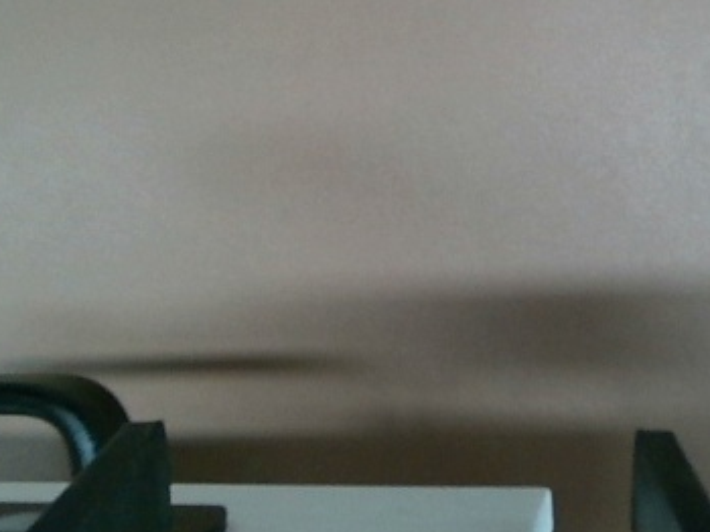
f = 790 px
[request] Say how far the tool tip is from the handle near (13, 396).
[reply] ~6 inches
